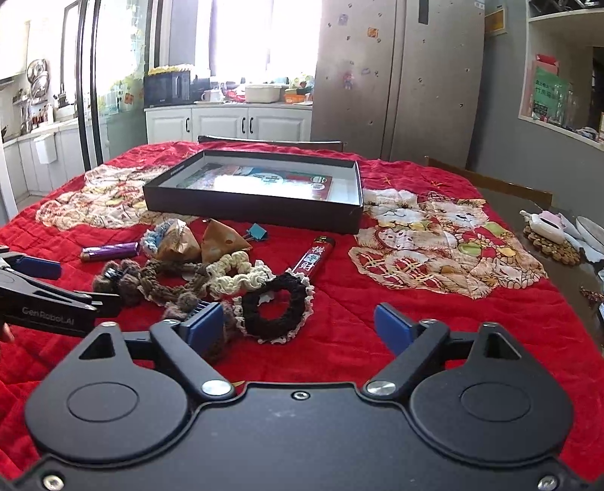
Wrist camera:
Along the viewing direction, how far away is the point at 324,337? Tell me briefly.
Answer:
From the viewpoint of this photo, the point at 324,337 is 216 mm away.
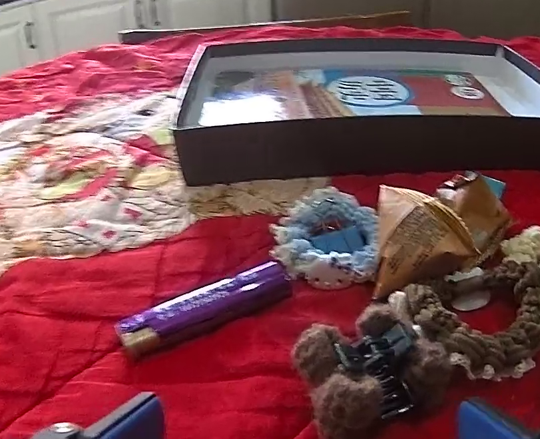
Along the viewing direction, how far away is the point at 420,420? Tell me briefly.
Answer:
From the viewpoint of this photo, the point at 420,420 is 165 mm away.
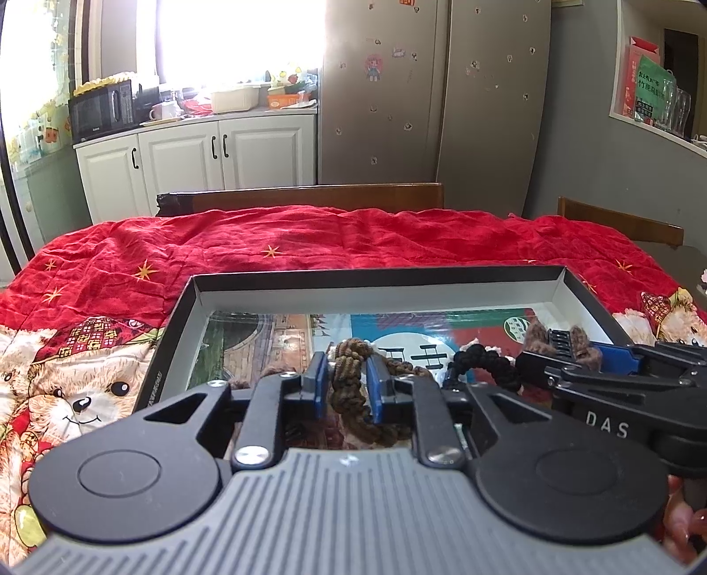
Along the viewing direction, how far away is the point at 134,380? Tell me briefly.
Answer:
From the viewpoint of this photo, the point at 134,380 is 186 mm away.
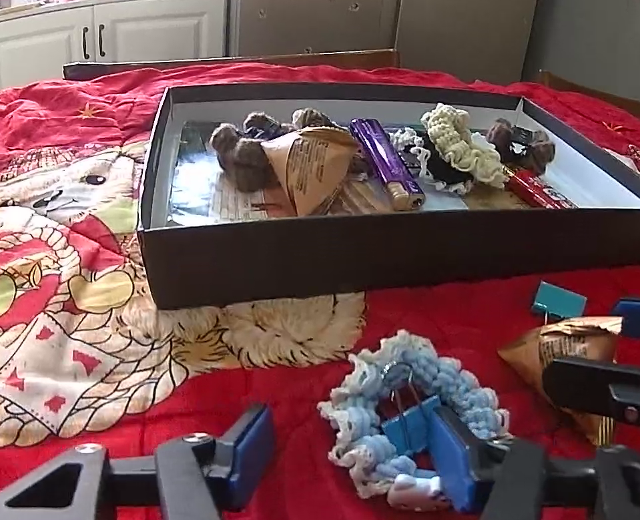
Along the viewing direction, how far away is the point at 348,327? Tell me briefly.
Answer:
From the viewpoint of this photo, the point at 348,327 is 212 mm away.
